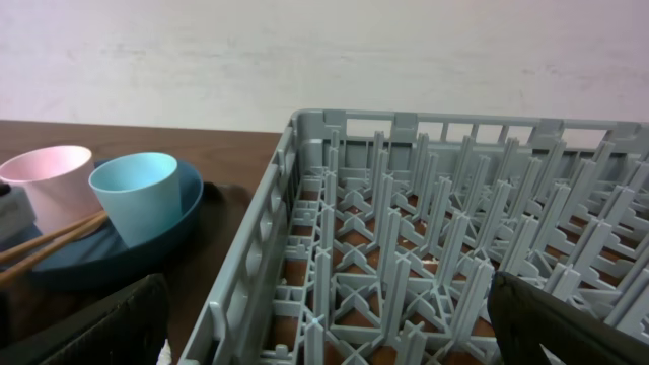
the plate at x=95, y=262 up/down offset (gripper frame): down by 3.8 inches
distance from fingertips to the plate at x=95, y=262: 9.8 inches
